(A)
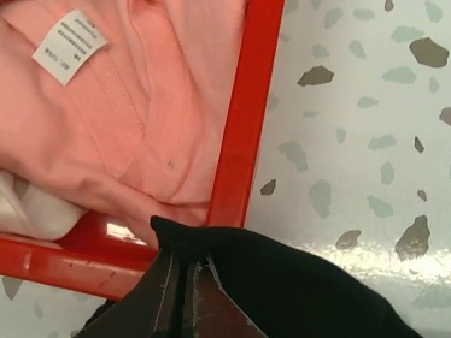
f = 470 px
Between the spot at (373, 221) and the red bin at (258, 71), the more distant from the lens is the spot at (373, 221).
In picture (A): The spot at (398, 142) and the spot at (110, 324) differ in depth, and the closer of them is the spot at (110, 324).
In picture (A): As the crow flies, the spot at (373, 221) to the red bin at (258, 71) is 11 cm.
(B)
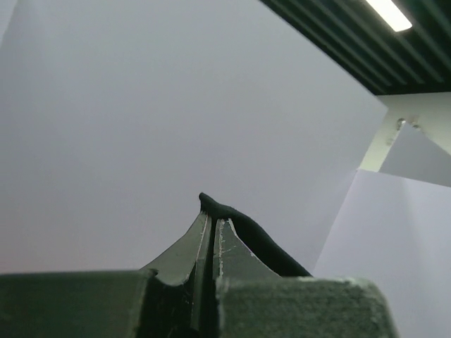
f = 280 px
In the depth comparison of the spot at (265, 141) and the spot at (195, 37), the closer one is the spot at (195, 37).
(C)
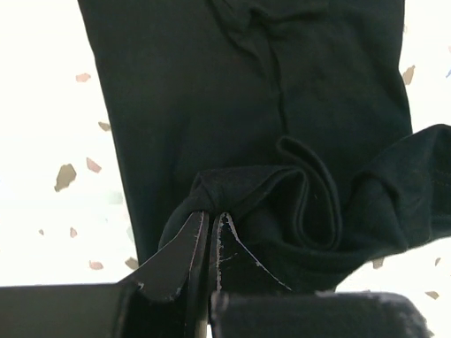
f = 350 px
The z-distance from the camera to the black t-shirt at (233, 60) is 24 cm.
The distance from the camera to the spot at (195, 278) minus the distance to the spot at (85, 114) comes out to -16 cm.
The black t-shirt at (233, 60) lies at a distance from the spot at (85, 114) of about 11 cm.
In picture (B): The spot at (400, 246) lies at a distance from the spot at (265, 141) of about 54 cm.
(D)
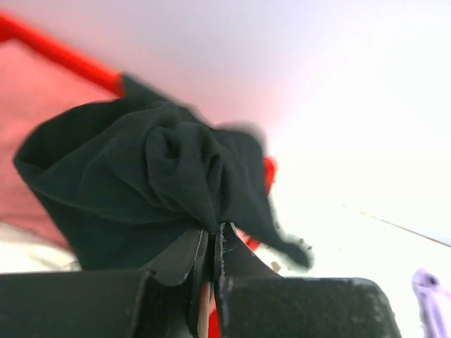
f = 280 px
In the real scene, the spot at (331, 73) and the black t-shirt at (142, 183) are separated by 27 cm, point to point.
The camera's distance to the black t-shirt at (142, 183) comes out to 14 cm.
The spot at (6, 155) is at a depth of 31 cm.
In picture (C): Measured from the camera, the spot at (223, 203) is 15 cm away.
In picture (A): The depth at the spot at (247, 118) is 18 cm.
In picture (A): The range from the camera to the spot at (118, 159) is 23 cm.
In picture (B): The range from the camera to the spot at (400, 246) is 85 cm.
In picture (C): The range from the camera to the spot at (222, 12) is 24 cm.
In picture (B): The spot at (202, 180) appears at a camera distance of 80 cm.
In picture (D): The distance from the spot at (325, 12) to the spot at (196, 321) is 28 cm.
